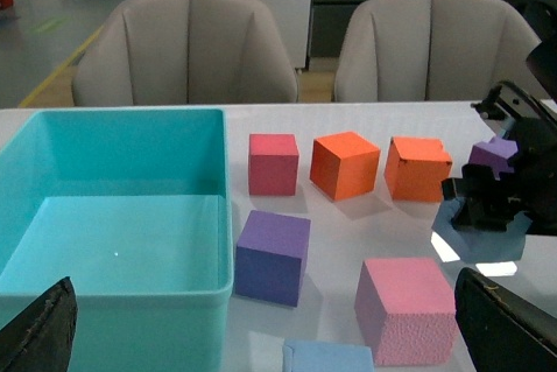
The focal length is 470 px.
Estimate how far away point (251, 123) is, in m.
0.807
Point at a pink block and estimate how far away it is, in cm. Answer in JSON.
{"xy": [403, 294], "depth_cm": 35.3}
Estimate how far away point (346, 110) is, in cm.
84.7
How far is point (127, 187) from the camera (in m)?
0.609
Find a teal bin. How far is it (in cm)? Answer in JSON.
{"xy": [108, 198], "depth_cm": 59.2}
